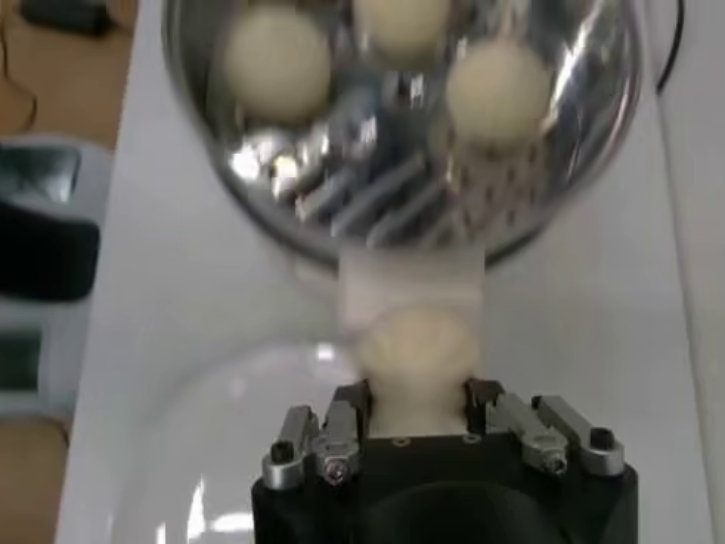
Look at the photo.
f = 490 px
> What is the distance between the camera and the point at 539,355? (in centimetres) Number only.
47.9
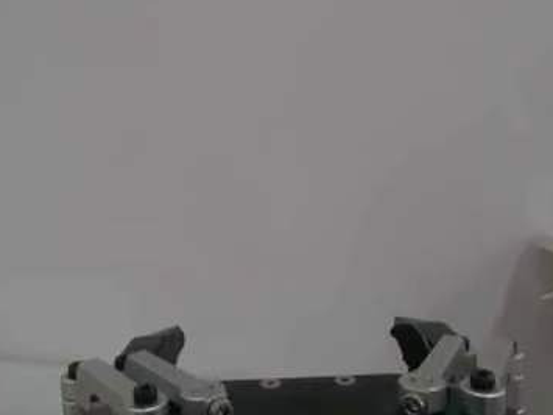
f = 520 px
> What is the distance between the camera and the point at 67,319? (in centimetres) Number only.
55.3
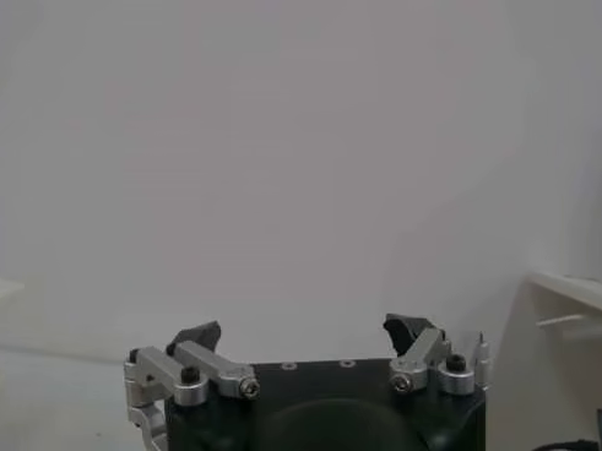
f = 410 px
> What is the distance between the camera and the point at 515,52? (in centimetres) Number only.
50.7
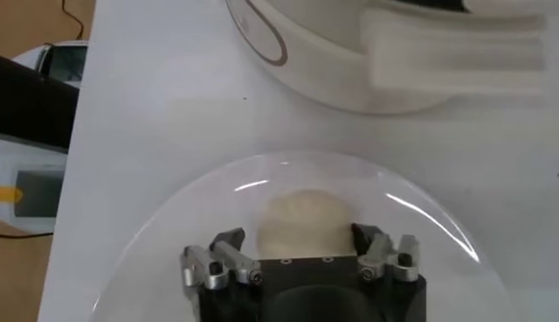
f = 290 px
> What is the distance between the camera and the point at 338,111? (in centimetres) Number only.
27.4
